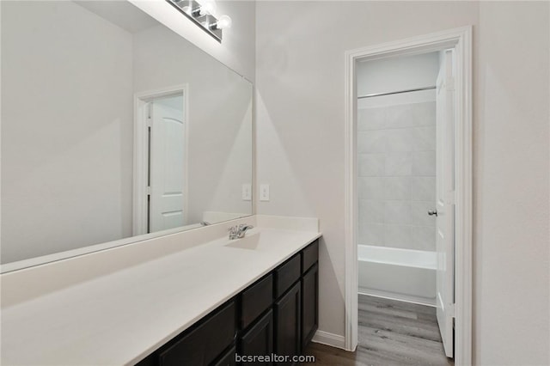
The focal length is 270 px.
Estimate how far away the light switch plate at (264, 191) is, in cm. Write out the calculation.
Endpoints: (264, 183), (264, 201)
Real size ≈ 14.2 cm
Size in the image = 201 − 183 = 18 px
Distance = focal length × real size / size in the image = 270 × 14.2 / 18 = 213.0 cm
